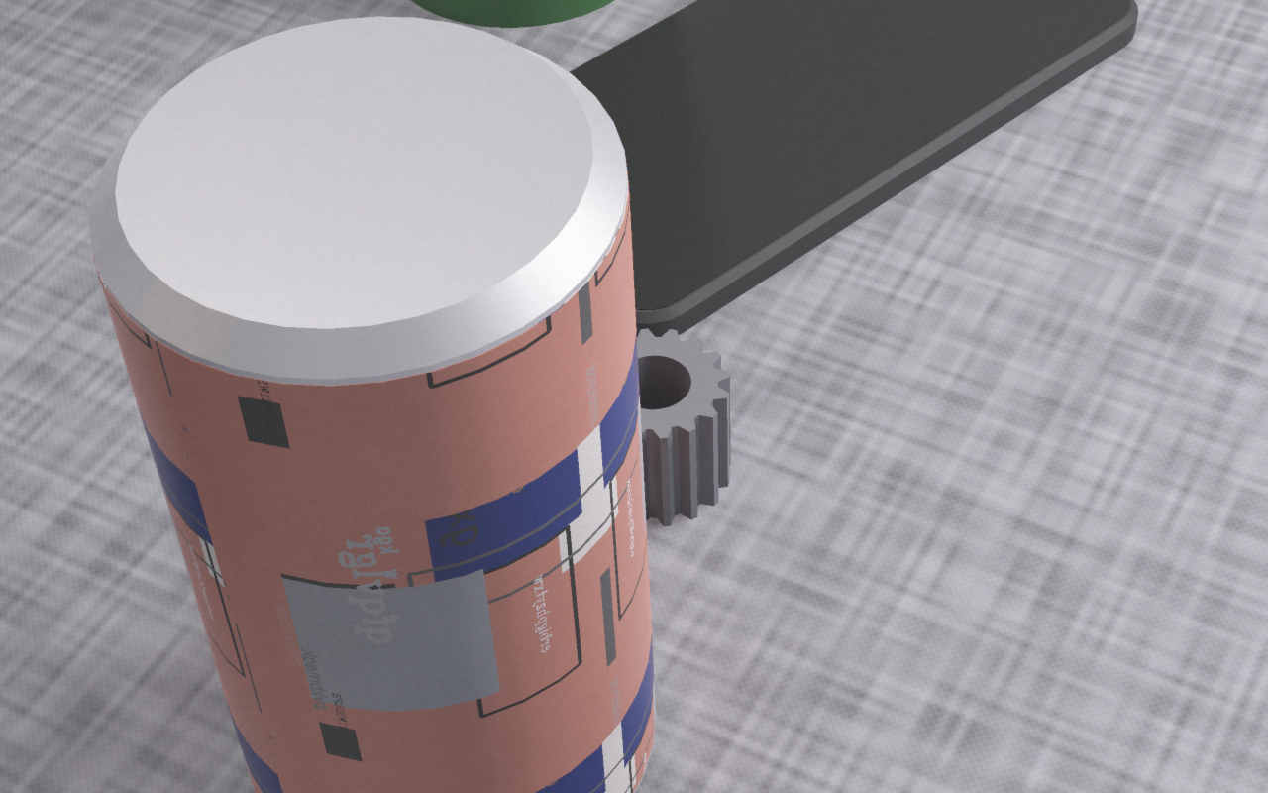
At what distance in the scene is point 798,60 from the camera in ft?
1.487

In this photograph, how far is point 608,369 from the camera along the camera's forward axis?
26.6 centimetres

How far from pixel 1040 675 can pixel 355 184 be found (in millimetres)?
156

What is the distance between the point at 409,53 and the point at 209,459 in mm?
59

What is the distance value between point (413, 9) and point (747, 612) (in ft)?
0.614

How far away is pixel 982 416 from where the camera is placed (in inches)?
15.44

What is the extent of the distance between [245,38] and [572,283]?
253 millimetres

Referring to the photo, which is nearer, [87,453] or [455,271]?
[455,271]

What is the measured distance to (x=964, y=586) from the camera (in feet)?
1.199

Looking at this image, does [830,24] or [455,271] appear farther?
[830,24]

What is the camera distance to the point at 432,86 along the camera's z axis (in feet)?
0.882

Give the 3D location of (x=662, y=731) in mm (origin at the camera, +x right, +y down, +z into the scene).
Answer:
(5, 54, 347)

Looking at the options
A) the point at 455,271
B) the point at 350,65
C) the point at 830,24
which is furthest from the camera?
the point at 830,24

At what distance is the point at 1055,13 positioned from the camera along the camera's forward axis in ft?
1.513

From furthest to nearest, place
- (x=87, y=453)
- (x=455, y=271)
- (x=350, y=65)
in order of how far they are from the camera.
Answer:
(x=87, y=453) → (x=350, y=65) → (x=455, y=271)

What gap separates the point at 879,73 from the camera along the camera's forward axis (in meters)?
0.449

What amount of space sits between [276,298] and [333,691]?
65mm

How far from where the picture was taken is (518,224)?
0.822 feet

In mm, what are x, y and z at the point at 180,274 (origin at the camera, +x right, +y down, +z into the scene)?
(-52, -14, 247)

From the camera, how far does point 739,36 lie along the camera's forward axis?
0.460m

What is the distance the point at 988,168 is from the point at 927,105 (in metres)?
0.018

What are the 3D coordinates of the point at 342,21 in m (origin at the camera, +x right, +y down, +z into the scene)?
(-0.038, -0.049, 0.279)
